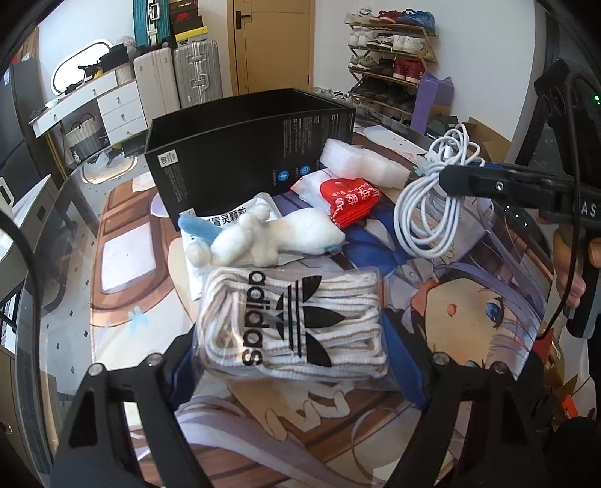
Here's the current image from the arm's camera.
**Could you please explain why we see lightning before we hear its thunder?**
Light travels much faster than sound, so the flash reaches us first.

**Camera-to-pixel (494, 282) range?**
around 142 mm

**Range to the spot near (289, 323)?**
around 93 mm

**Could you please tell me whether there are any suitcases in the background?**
Yes, there are.

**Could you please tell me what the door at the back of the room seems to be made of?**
It looks like wood.

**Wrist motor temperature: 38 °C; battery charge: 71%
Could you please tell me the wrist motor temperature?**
38 °C

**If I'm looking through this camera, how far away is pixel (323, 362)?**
around 85 mm

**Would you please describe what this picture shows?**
A gripper holds a clear package of white cord-like material with a black logo over a table with an anime-style print, where a black box, a white soft toy, a red and white packet and a coiled white cable can be seen, with suitcases and a shoe rack behind.

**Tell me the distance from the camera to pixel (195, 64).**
around 1152 mm

